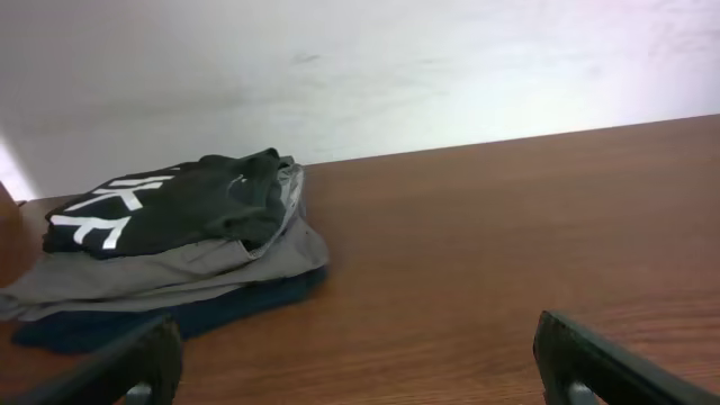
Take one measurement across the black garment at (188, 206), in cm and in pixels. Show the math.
Physical span ≈ 22.8 cm
Edge pixels: (49, 222), (279, 196)
Span in the image = sqrt((279 - 49)^2 + (222 - 196)^2) = 231 px
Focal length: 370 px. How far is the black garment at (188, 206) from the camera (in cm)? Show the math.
Distance = focal length * physical span / span in the image = 370 * 22.8 / 231 = 36.5 cm
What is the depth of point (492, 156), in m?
0.57
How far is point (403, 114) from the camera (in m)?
0.59
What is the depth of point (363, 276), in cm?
36.6
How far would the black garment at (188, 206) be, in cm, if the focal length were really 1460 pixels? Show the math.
Distance = focal length * physical span / span in the image = 1460 * 22.8 / 231 = 144.1 cm
